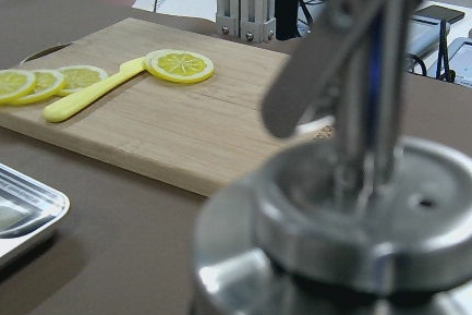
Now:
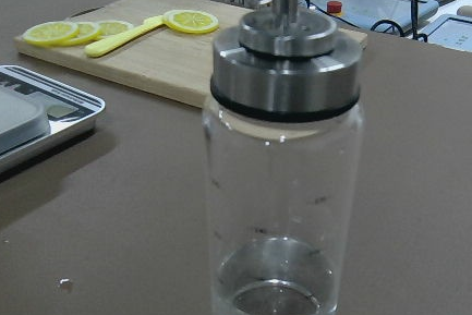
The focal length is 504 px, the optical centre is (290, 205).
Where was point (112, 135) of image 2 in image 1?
[80, 246]
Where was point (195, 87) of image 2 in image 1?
[191, 167]
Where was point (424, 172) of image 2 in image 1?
out of view
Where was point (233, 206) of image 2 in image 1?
out of view
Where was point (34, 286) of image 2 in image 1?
out of view
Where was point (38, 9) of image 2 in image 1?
out of view
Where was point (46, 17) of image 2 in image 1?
out of view
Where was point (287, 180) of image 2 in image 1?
out of view
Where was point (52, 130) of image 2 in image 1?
out of view
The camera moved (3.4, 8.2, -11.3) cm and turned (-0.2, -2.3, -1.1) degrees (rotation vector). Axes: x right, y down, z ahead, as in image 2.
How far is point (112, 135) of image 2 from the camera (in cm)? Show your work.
In image 1: (80, 246)
Lens distortion: small
Corrected for the turn = (80, 246) rotated by (0.2, 2.3, 1.1) degrees = (103, 240)
Parallax in y = 240 - 135 = 105 px
Pixels from centre = 240 - 205 = 35 px
Depth = (focal length * move down - pixels from centre * move ahead) / parallax = (504 * 8.2 - 35 * (-11.3)) / 105 = (4132.8 - (-395.5)) / 105 = 4528.3 / 105 = 43.1 cm
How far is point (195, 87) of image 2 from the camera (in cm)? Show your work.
In image 1: (191, 167)
Lens distortion: small
Corrected for the turn = (191, 167) rotated by (0.2, 2.3, 1.1) degrees = (213, 164)
Parallax in y = 164 - 87 = 77 px
Pixels from centre = 164 - 205 = -41 px
Depth = (focal length * move down - pixels from centre * move ahead) / parallax = (504 * 8.2 - (-41) * (-11.3)) / 77 = (4132.8 - 463.3) / 77 = 3669.5 / 77 = 47.7 cm
